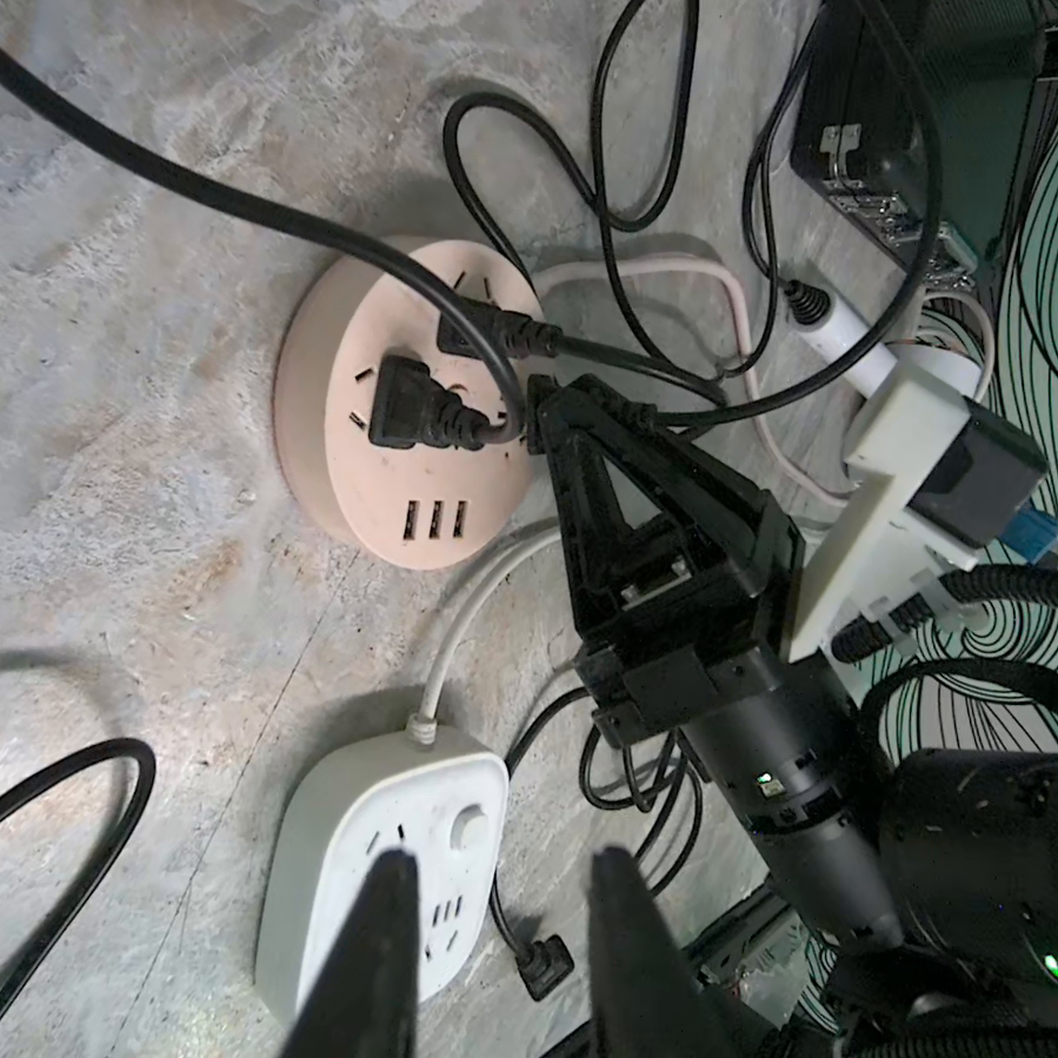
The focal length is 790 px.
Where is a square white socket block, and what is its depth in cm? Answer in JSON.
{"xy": [388, 793], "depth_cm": 28.4}
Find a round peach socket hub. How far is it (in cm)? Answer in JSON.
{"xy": [419, 505], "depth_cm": 27.3}
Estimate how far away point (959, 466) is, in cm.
22.7
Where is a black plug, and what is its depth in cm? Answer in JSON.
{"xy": [419, 411], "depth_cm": 24.9}
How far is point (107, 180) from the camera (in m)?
0.209
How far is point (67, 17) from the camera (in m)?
0.196
